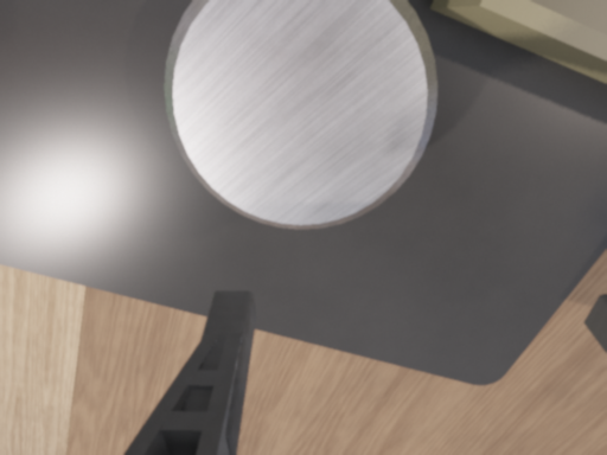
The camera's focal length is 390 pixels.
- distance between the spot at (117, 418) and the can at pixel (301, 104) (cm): 24.0
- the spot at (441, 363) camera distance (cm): 21.6
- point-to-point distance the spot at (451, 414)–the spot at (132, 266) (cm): 20.2
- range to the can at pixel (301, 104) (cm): 11.9
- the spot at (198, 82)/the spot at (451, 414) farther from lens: spot at (451, 414)
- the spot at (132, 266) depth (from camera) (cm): 19.3
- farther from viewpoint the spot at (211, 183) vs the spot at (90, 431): spot at (90, 431)
